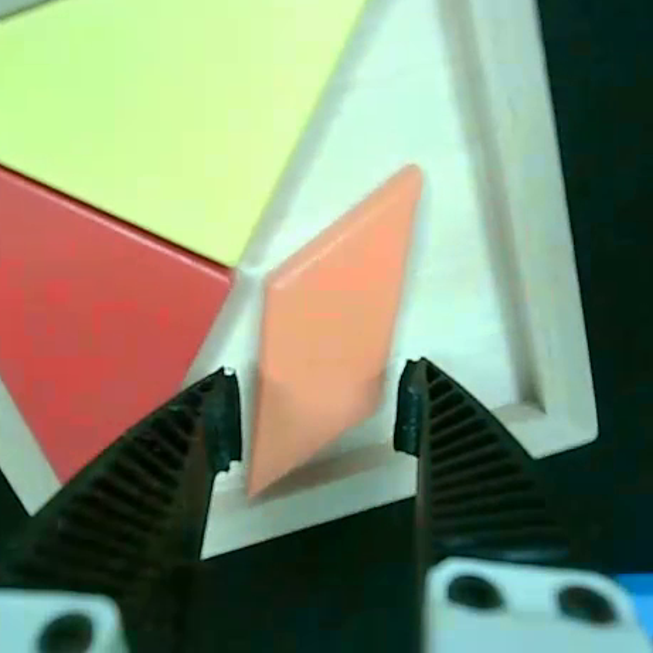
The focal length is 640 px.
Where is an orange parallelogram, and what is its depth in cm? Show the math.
Location: (333, 315)
Endpoints: (261, 317), (391, 342)
Size in the image = sqrt((391 - 261)^2 + (342 - 317)^2) = 132 px
True size: about 2.9 cm
Distance = focal length * true size / size in the image = 640 * 2.9 / 132 = 14.1 cm
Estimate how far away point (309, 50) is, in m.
0.114
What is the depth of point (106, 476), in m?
0.097
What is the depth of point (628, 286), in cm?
13.9
